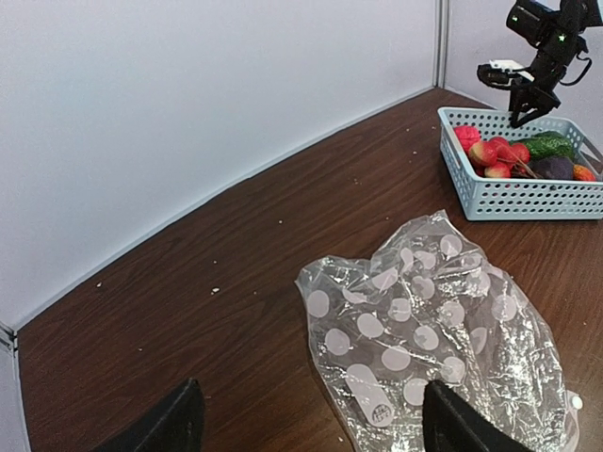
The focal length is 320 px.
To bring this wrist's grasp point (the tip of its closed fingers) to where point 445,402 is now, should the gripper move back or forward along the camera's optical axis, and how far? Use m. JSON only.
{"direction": "back", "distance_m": 0.018}

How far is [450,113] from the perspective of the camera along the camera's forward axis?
19.07 inches

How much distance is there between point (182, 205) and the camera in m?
0.523

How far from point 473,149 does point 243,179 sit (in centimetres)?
38.6

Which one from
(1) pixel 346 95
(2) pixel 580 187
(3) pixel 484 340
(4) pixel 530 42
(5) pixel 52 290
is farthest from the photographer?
(1) pixel 346 95

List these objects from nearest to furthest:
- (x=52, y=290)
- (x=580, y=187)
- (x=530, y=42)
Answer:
(x=580, y=187), (x=530, y=42), (x=52, y=290)

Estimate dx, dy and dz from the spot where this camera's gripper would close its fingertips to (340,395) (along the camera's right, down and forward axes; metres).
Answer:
(0.028, 0.094, 0.174)

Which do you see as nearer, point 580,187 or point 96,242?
point 580,187

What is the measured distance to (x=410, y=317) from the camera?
28.7cm

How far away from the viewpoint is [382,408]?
0.251 metres

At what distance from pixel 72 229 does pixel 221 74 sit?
343mm

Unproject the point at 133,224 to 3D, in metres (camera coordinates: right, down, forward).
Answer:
(-0.297, -0.018, 0.478)

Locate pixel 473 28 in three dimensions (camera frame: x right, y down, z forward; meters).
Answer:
(0.412, -0.520, 0.608)

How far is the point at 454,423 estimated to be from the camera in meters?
0.068

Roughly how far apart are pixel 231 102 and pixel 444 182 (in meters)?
0.372

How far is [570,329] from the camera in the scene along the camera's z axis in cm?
28.0

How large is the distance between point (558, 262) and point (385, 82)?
1.763ft

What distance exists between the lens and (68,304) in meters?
0.401

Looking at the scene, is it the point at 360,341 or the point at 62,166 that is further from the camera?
the point at 62,166

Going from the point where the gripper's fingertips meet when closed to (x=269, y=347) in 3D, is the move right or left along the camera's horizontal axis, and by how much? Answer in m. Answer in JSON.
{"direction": "left", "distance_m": 0.045}

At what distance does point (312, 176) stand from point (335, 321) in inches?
11.98

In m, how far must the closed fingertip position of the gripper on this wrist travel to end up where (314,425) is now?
0.218

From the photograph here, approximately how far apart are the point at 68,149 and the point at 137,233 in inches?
7.44

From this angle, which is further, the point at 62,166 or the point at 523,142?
the point at 523,142

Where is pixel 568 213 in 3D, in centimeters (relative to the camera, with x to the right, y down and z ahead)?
(39.8, -3.4, 37.5)

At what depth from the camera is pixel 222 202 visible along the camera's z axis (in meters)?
0.512

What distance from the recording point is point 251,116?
20.37 inches
